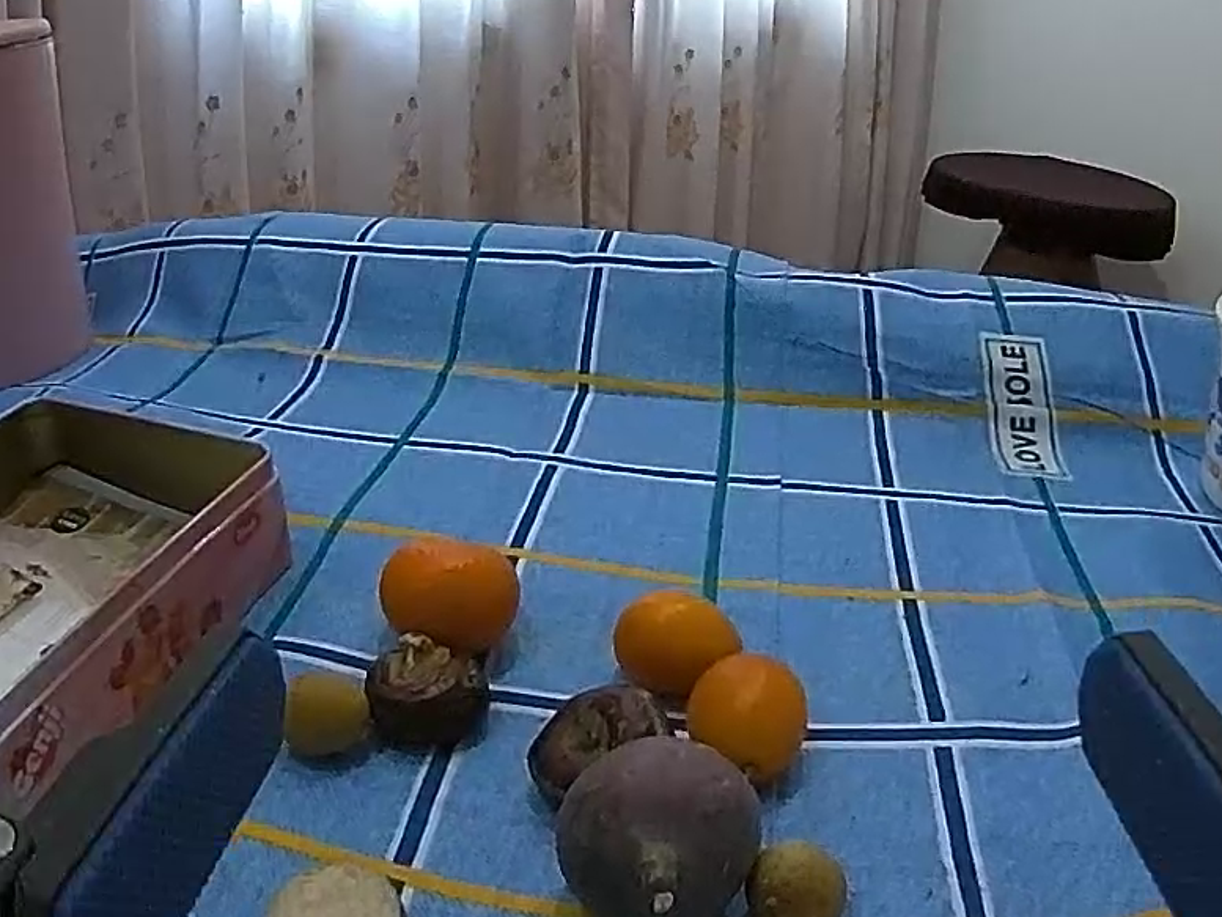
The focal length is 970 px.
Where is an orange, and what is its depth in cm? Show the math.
Location: (452, 592)
Endpoints: (379, 575), (517, 610)
Span in pixels = sqrt((517 - 379)^2 + (610 - 575)^2) = 142 px
True span: about 4.7 cm
Distance from the camera = focal length * true span / span in pixels = 970 * 4.7 / 142 = 32.1 cm
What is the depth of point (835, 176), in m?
2.282
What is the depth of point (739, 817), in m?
0.207
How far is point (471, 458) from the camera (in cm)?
43.8
